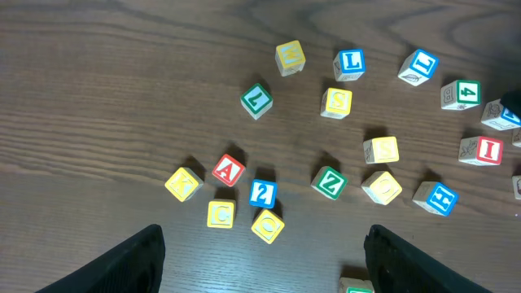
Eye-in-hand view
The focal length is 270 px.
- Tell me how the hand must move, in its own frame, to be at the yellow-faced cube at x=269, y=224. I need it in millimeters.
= 8 right, 145 down and 167 forward
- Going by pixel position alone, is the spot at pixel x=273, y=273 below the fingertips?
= yes
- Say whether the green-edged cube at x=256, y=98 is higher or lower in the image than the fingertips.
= higher
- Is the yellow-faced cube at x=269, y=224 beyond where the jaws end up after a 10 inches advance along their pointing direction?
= no
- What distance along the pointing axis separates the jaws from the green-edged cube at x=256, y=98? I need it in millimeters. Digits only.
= 246
